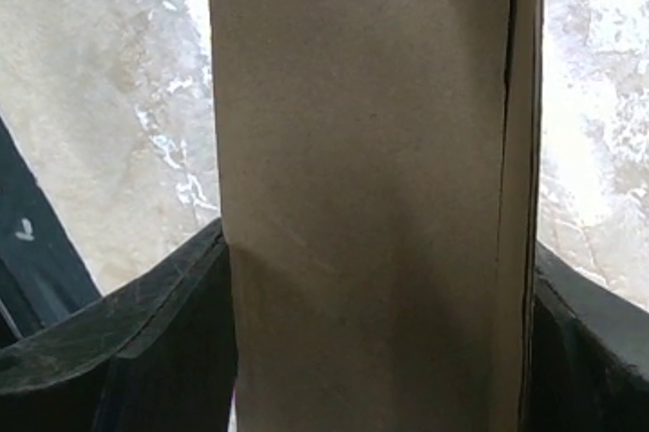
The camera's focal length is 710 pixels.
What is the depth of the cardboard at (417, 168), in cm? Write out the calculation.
Physical size ≈ 5.1 cm
Edges: (219, 168), (536, 168)
Apparent size = 536 - 219 = 317 px
Depth = focal length × physical size / apparent size = 710 × 5.1 / 317 = 11.4 cm
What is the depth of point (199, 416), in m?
0.107
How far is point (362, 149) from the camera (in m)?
0.111
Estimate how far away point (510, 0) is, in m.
0.102
